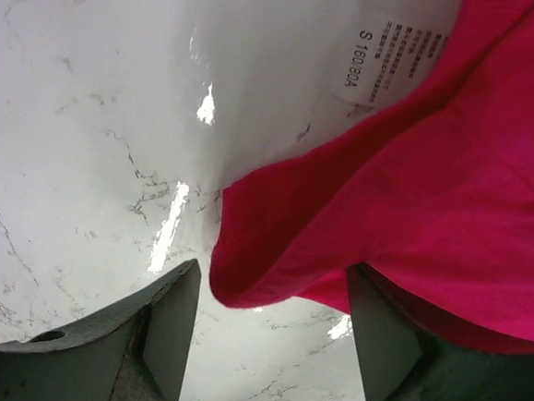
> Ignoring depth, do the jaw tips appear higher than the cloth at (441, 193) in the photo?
No.
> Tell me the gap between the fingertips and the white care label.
Distance is 8.9 centimeters.
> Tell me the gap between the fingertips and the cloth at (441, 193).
Distance is 7.1 centimeters.
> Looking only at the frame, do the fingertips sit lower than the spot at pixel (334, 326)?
No.
